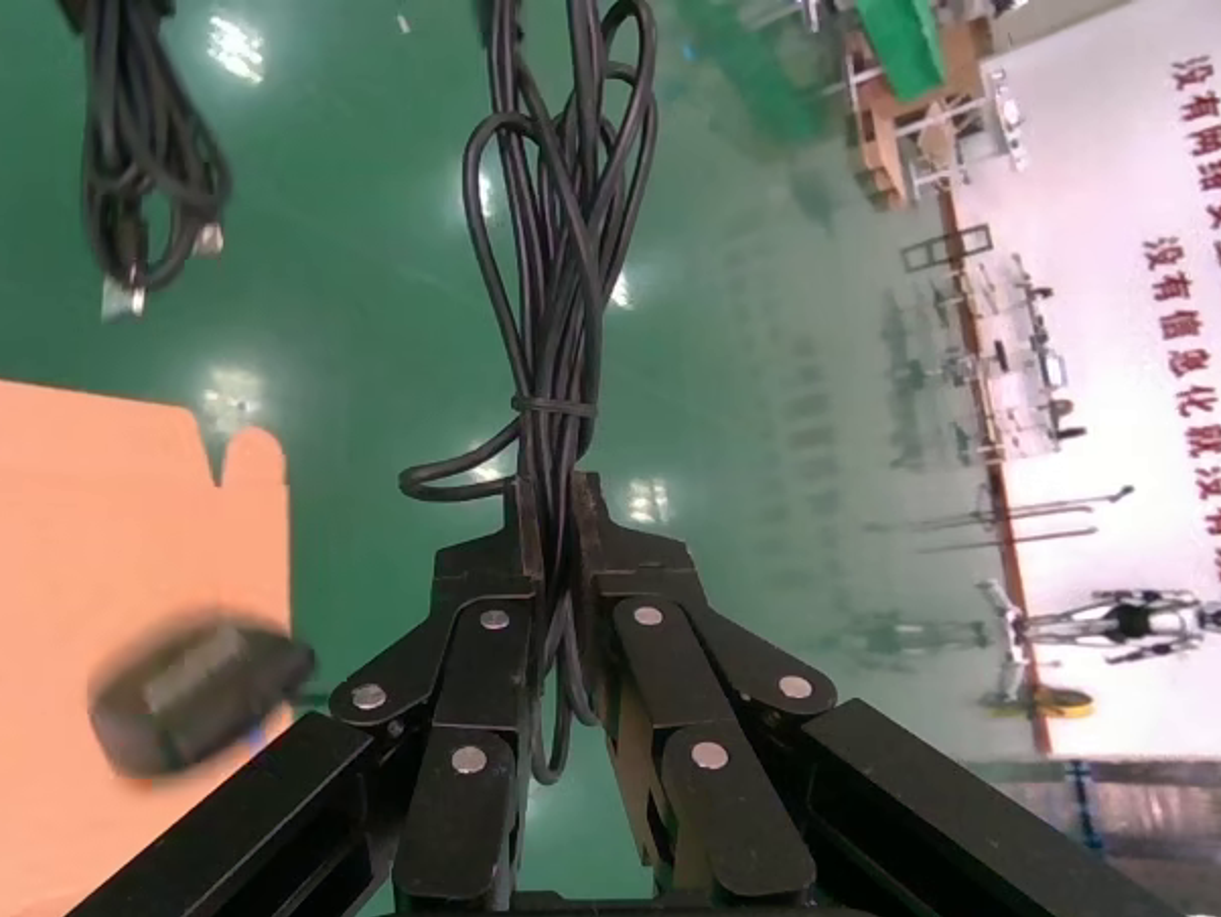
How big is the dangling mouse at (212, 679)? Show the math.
Actual size ≈ 14.3 cm
Opposite edges: (102, 747), (287, 634)
Size in the image = √((287 - 102)² + (747 - 634)²) = 217 px
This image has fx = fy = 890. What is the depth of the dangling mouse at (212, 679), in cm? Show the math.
Depth = focal length · actual size / size in the image = 890 · 14.3 / 217 = 58.6 cm
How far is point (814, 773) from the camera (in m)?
0.094
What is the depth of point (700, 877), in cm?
7.8
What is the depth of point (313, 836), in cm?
8.8
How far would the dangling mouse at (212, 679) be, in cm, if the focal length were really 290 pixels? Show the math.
Depth = focal length · actual size / size in the image = 290 · 14.3 / 217 = 19.1 cm
